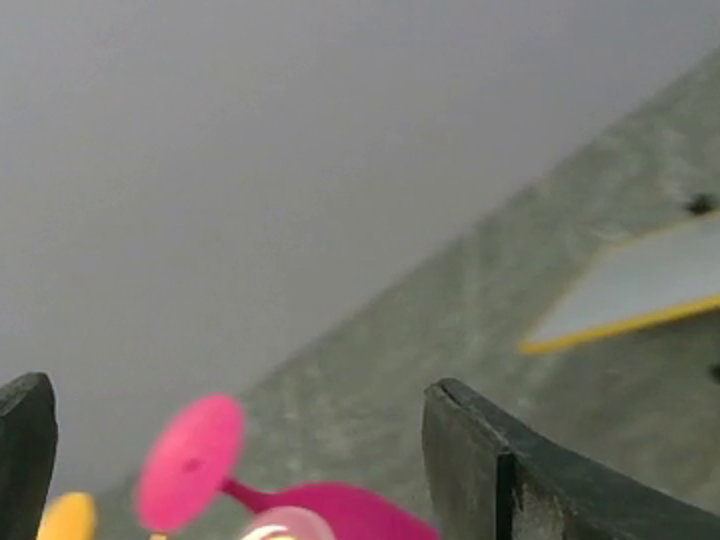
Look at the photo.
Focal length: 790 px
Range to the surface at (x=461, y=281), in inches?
32.8in
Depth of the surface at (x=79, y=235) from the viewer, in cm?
81.3cm
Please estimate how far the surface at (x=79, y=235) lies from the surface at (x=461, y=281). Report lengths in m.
0.406m
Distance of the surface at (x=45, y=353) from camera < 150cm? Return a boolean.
true
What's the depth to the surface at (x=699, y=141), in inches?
28.9in
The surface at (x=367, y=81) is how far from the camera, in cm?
75.4cm
